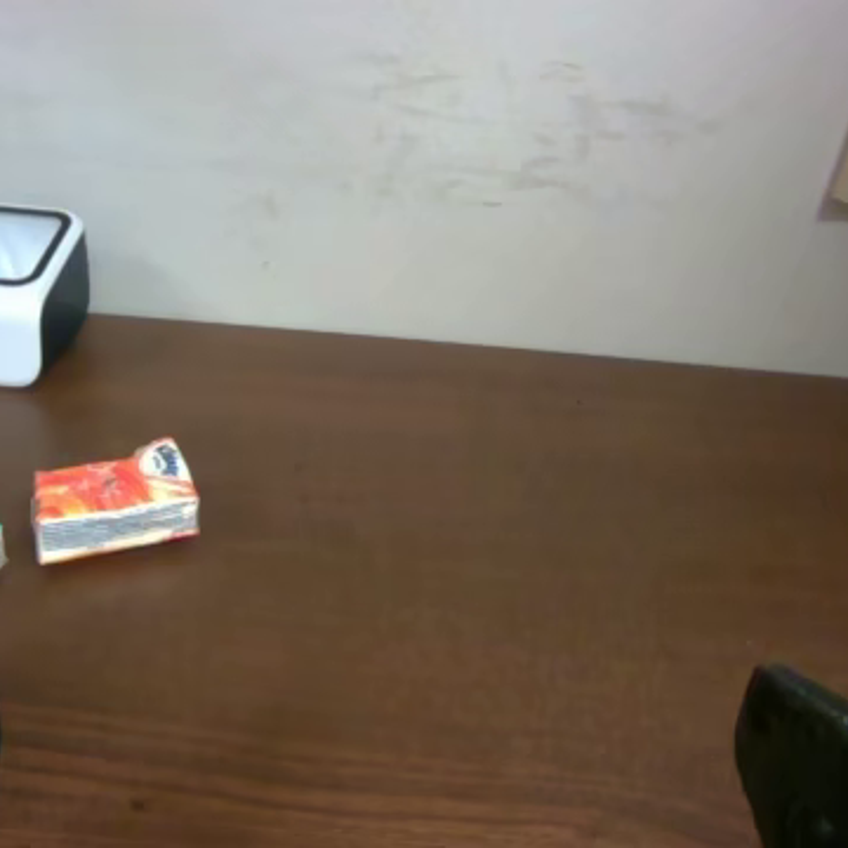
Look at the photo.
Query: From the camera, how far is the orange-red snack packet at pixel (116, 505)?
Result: 357 mm
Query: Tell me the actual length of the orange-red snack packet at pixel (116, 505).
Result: 73 mm
